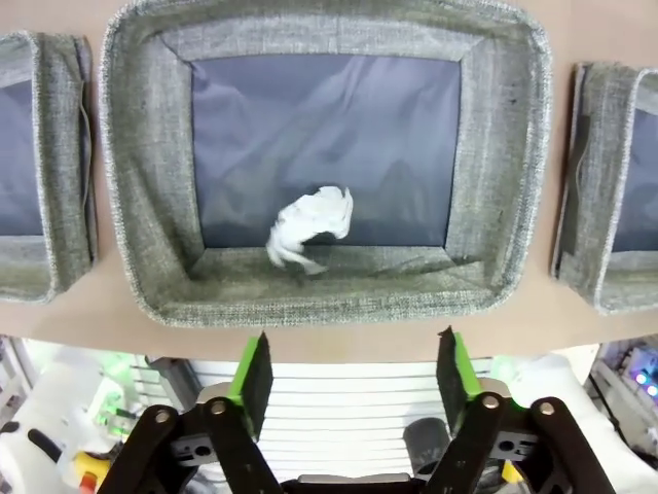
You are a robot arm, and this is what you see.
(1) I need to know which of pixel column 243, row 409 and pixel column 578, row 189 is farther from the camera.
Solution: pixel column 578, row 189
(2) Compute the depth of the wad at column 309, row 227 in camera coordinates. Answer in metres. Digits only.
Solution: 0.290
(3) I want to know how far pixel column 452, row 451 is from the camera. Answer in metres. Digits only.
Solution: 0.081
